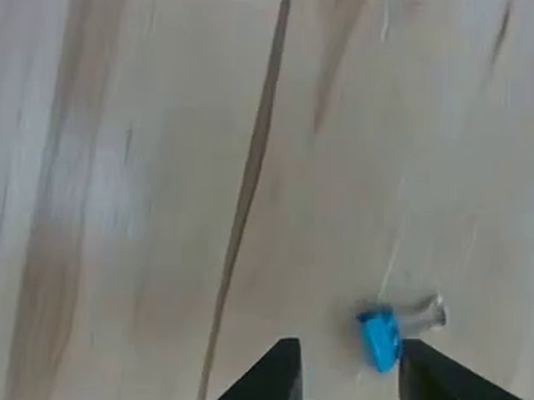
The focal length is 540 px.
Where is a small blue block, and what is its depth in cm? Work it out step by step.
Location: (382, 338)
Endpoints: (373, 311), (392, 366)
Span in pixels = sqrt((392 - 373)^2 + (366 - 311)^2) = 58 px
Physical span: about 1.5 cm
Distance = focal length * physical span / span in pixels = 540 * 1.5 / 58 = 14.0 cm
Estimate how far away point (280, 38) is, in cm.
12.3
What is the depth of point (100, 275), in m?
0.123
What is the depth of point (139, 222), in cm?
12.3
